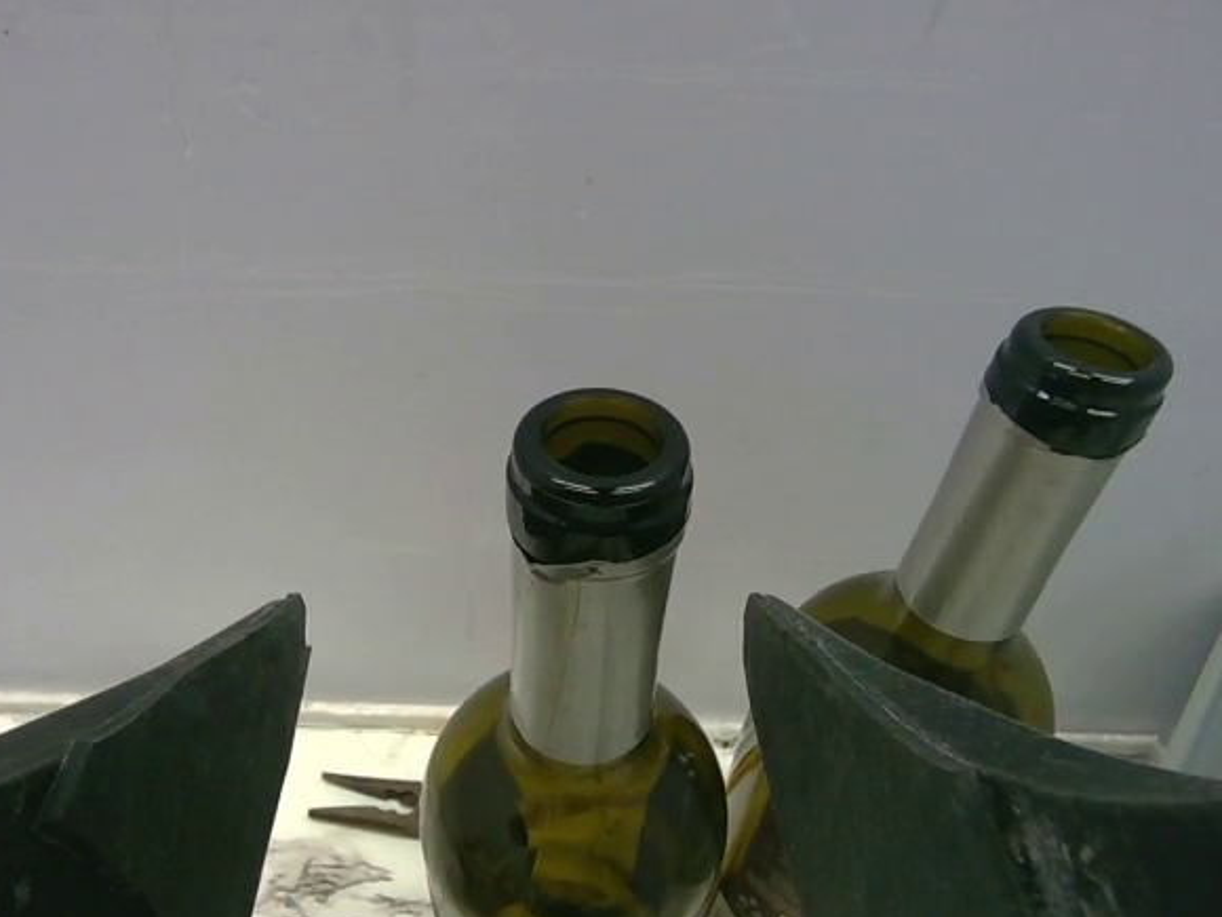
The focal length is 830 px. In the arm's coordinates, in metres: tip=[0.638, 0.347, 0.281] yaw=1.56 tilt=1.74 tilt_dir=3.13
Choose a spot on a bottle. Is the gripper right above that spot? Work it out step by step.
Bottle: at (574, 795)
Where the gripper would land: (521, 620)
Offset right in the image ≈ 0.009 m
Offset up in the image ≈ -0.011 m
Image right, in the arm's axes = (cos(yaw), sin(yaw)) = (cos(1.56), sin(1.56)) = (0.011, 1.000)
Image up, in the arm's axes = (-sin(yaw), cos(yaw)) = (-1.000, 0.011)
Move = offset right * image right + offset up * image up = 0.009 * (0.011, 1.000) + (-0.011) * (-1.000, 0.011) = (0.011, 0.009) m
New position = tip + move = (0.638, 0.347) + (0.011, 0.009) = (0.649, 0.356) m
Length of the move = sqrt(0.011^2 + 0.009^2) = 0.014 m
Lined up (within 0.02 m)? 0.014 < 0.02, so yes
